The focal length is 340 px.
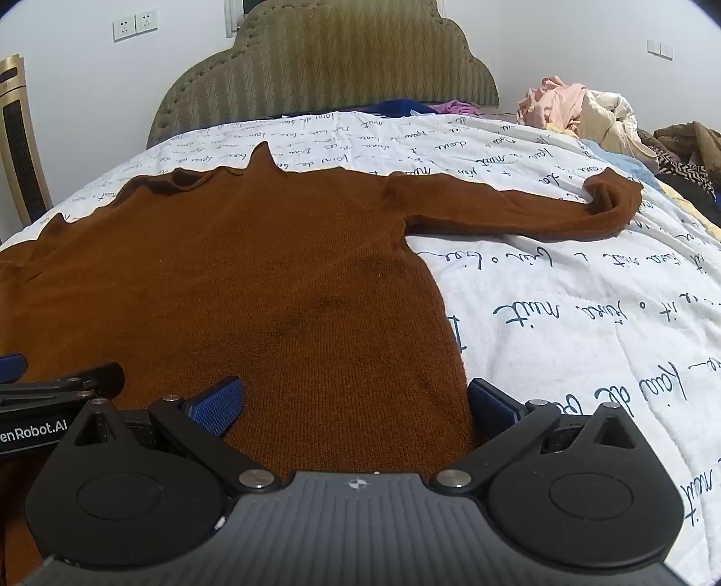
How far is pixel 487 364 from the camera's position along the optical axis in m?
0.157

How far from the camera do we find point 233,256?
8.88 inches

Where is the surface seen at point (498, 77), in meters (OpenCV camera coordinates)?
(0.914, -1.504, 1.760)

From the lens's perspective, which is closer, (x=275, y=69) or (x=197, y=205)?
(x=197, y=205)

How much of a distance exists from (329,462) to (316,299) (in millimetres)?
93

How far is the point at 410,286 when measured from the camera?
7.57 inches

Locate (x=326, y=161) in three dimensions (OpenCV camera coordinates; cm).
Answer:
(-4.4, -18.8, 42.2)

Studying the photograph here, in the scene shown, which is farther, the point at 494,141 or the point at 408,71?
the point at 408,71

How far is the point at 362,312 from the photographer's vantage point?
0.580 ft

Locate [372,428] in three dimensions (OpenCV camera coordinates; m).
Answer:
(0.005, 0.048, 0.126)

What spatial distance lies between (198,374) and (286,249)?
0.375ft

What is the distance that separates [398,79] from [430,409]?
5.566 ft

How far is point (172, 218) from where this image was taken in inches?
11.24

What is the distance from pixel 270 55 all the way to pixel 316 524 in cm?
144.0

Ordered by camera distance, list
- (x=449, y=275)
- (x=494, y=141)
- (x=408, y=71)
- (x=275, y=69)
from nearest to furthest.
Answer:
(x=449, y=275), (x=494, y=141), (x=275, y=69), (x=408, y=71)

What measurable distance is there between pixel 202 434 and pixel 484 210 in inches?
11.01

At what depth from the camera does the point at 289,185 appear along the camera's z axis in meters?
0.335

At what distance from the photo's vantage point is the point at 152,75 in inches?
32.97

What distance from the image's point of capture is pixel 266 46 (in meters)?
0.998

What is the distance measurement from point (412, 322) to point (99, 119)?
130.9 cm

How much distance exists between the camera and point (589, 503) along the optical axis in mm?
43

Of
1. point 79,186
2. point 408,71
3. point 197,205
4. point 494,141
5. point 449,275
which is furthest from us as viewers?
point 408,71

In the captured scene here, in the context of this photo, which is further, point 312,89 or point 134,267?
point 312,89
